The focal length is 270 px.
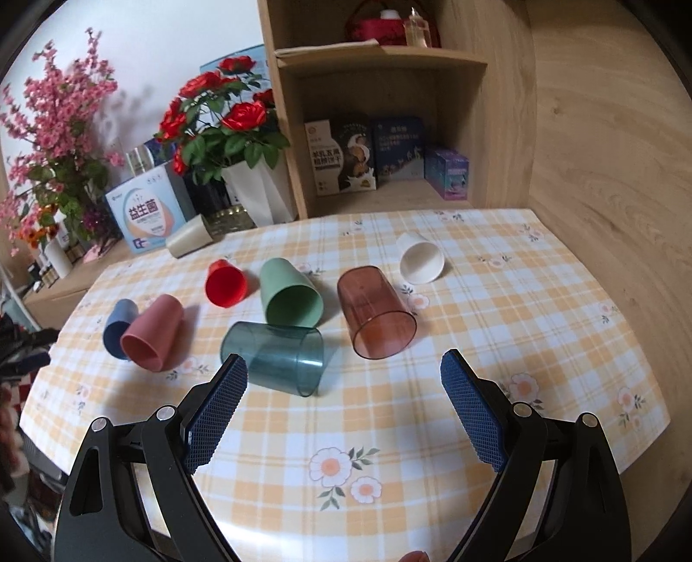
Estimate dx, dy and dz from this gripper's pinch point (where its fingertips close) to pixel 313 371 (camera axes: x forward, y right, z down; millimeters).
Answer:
(153, -32, 56)

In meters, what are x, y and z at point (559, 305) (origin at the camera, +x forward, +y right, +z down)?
(0.298, 0.321, 0.027)

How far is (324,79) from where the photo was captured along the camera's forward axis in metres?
0.632

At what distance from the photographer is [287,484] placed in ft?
0.626

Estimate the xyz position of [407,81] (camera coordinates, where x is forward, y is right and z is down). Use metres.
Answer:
(0.628, 0.202, -0.636)

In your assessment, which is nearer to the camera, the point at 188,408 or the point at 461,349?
the point at 188,408

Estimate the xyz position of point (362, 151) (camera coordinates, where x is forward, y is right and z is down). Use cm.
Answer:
(66.6, 5.7, -37.1)

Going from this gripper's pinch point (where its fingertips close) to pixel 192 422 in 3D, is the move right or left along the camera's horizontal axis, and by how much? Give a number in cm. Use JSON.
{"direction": "left", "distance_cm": 4.8}

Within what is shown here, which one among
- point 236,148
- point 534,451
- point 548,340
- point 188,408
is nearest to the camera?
point 534,451

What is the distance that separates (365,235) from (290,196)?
21.5cm

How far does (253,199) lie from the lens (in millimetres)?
557

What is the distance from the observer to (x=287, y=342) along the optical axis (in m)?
0.239

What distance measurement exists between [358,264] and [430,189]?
43.2cm

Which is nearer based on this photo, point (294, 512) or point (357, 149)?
point (294, 512)

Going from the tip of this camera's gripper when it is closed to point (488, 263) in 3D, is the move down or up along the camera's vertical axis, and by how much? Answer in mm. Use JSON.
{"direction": "up", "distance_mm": 76}

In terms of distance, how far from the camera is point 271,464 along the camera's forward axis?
0.679ft

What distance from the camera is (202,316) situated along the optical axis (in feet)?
1.247

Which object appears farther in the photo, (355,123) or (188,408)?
(355,123)

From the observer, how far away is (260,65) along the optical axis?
1.769 ft

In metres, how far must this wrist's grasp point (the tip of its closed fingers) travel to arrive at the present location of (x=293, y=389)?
0.128

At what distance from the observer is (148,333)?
0.911 ft

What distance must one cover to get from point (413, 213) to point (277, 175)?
30.5cm

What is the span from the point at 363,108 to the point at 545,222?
0.614m

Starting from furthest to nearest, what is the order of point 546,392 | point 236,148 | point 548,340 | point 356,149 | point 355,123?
point 356,149 → point 355,123 → point 236,148 → point 548,340 → point 546,392

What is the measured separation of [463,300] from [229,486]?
0.358 m

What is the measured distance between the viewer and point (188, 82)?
321 mm

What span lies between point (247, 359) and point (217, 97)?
43.9 centimetres
